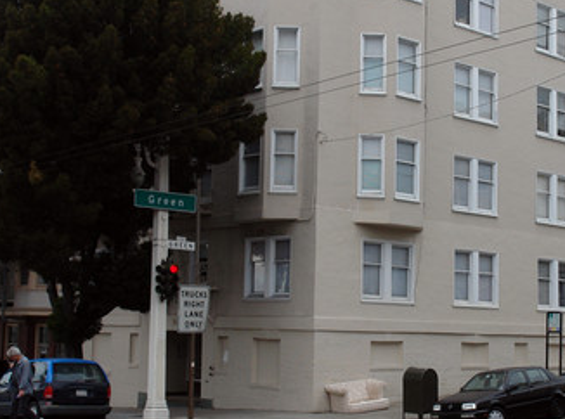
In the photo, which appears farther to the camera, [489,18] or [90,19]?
[489,18]

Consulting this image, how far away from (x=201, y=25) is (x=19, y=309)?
816 inches

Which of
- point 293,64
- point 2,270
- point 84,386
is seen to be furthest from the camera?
point 2,270

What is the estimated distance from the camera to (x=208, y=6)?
1094 inches

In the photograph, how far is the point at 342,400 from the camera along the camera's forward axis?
2831 centimetres

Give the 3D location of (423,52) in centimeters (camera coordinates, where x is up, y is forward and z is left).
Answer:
(460, 3146, -414)

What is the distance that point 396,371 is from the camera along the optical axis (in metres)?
30.5

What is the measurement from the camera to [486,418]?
24.3 meters

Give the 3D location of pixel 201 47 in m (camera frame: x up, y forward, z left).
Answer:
(4.09, 27.35, 2.03)

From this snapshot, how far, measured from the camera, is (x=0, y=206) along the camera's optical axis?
1059 inches

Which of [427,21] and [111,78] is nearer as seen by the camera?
[111,78]

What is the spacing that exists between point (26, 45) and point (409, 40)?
1088 cm

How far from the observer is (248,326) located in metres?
30.7

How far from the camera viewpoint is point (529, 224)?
34996 millimetres

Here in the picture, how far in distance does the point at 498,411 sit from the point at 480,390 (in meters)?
0.64

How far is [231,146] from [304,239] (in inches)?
132

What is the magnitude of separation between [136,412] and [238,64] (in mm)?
10397

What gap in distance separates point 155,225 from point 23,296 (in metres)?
18.9

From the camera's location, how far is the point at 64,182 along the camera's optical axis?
26097 millimetres

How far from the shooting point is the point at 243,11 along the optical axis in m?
31.5

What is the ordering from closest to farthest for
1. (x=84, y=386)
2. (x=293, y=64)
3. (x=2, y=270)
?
1. (x=84, y=386)
2. (x=293, y=64)
3. (x=2, y=270)

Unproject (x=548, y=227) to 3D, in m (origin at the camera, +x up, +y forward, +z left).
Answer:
(-0.61, 35.74, -8.86)

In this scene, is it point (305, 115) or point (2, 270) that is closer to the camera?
point (305, 115)
